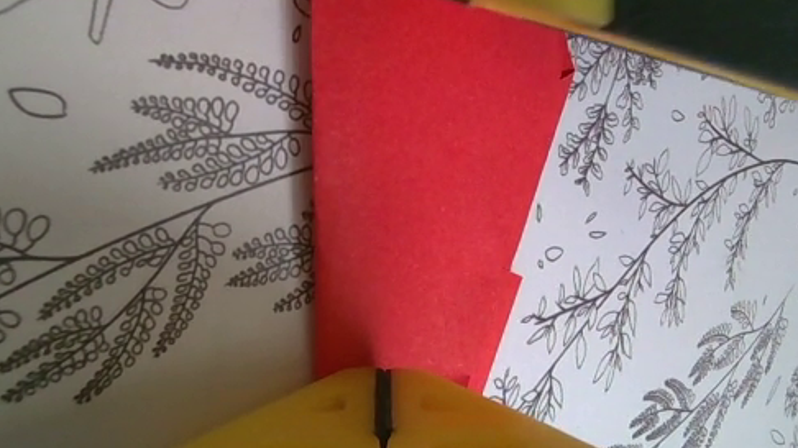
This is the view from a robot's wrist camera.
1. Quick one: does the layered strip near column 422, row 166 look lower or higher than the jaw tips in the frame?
Higher.
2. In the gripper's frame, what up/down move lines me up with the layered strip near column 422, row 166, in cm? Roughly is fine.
Up 3 centimeters.
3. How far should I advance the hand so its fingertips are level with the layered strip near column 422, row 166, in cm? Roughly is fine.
2 centimeters.
